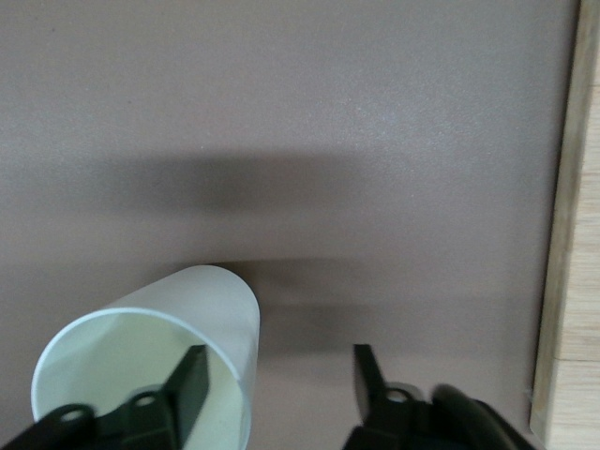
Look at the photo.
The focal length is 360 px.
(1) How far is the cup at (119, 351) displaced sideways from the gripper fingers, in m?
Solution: 0.073 m to the left
